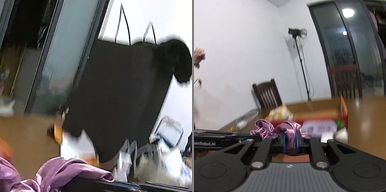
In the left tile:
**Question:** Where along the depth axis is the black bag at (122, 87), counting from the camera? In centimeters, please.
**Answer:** 73.4 cm

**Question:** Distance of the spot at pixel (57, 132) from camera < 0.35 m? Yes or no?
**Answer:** No

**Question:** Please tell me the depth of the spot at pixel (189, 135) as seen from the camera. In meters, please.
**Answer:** 2.426 m

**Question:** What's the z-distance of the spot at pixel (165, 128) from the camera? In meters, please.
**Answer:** 2.871 m

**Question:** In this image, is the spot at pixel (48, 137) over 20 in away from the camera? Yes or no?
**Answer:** Yes

